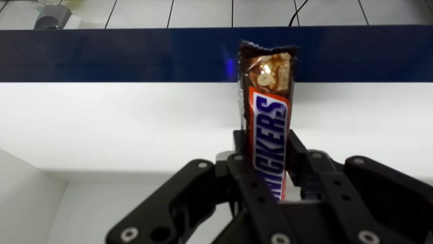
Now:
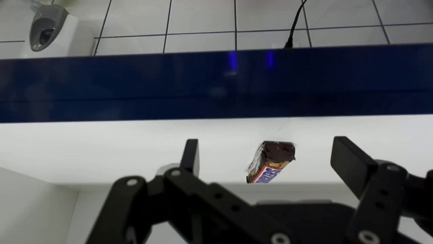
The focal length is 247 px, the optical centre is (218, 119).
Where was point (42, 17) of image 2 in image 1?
[46, 15]
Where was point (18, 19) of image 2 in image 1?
[23, 19]
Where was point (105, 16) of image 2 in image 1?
[107, 20]
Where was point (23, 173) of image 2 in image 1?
[12, 153]
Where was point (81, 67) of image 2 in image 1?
[75, 37]
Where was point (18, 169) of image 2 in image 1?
[8, 147]
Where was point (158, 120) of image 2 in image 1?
[144, 84]
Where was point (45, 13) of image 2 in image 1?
[49, 11]
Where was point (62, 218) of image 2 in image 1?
[48, 205]
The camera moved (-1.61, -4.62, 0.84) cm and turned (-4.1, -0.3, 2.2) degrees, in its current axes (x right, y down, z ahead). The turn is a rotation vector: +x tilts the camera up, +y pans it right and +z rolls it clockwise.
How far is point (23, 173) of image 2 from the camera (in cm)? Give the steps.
Same point in image 1: (12, 153)
Lens distortion: small
Without the rotation = (12, 153) rotated by (4.1, 0.3, -2.2) degrees = (17, 143)
Shift in y = 143 − 173 = -30 px
Pixels from centre = 143 − 119 = 24 px
Depth = (focal length × move down − pixels from centre × move ahead) ÷ shift = (247 × (-4.62) − 24 × 0.84) ÷ (-30) = (-1141.14 − 20.16) ÷ (-30) = -1161.3 ÷ (-30) = 38.7 cm
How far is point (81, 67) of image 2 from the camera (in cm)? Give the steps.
Same point in image 1: (75, 37)
Lens distortion: small
Without the rotation = (75, 37) rotated by (4.1, 0.3, -2.2) degrees = (70, 23)
Shift in y = 23 − 67 = -44 px
Pixels from centre = 23 − 119 = -96 px
Depth = (focal length × move down − pixels from centre × move ahead) ÷ shift = (247 × (-4.62) − (-96) × 0.84) ÷ (-44) = (-1141.14 − (-80.64)) ÷ (-44) = -1060.5 ÷ (-44) = 24.1 cm
